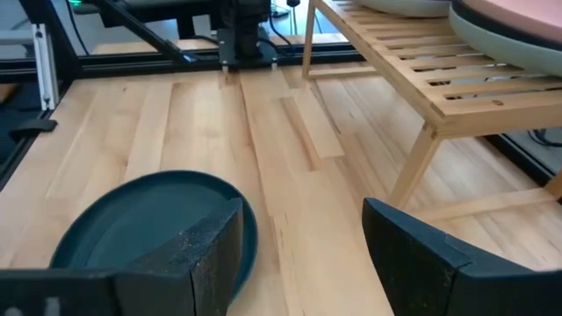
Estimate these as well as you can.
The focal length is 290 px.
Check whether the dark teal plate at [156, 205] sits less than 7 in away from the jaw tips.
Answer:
Nope
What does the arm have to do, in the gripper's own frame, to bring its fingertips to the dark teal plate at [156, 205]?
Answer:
Left: 6.2 in; down: 4.6 in; forward: 8.1 in
